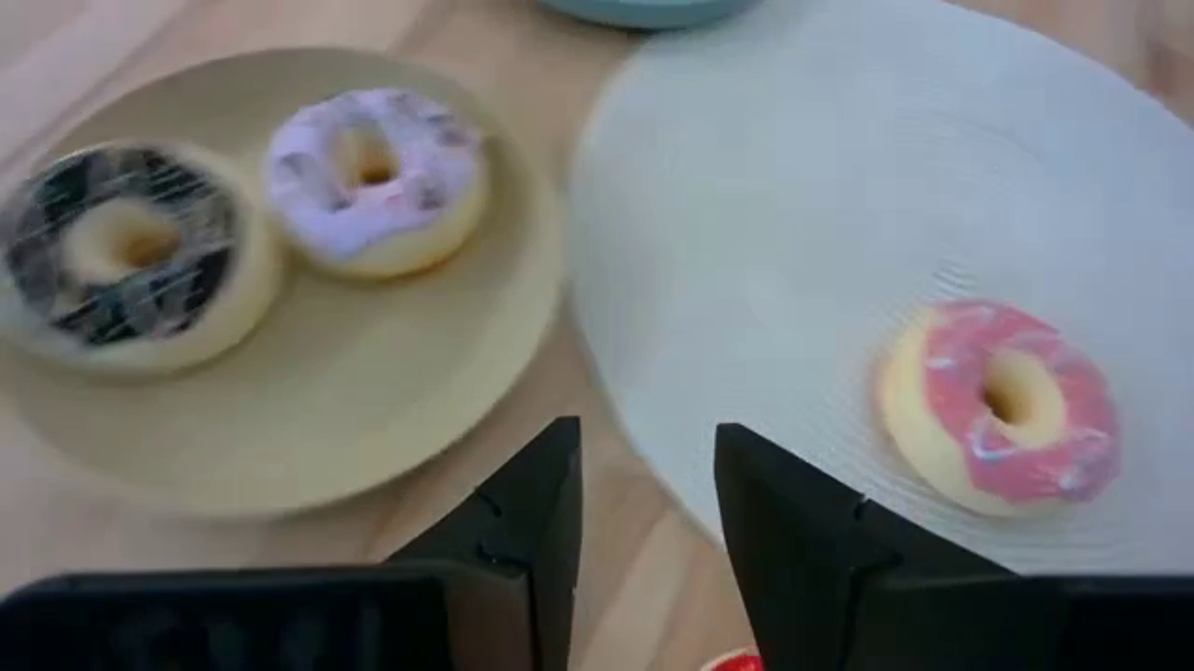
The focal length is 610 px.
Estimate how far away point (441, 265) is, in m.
0.245
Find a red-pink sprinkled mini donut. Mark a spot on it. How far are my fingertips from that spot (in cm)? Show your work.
Where the fingertips would meet: at (657, 452), depth: about 11.0 cm
Red-pink sprinkled mini donut: at (997, 410), depth: about 23.7 cm
Forward = object depth - fingertip depth = 23.7 - 11.0 = 12.7 cm
Right of the fingertips: about 14.6 cm
Down from the fingertips: about 0.6 cm
Distance = sqrt(forward^2 + right^2 + down^2) = sqrt(12.7^2 + 14.6^2 + 0.6^2) = 19.4 cm
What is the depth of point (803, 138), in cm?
31.8
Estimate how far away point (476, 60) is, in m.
0.312
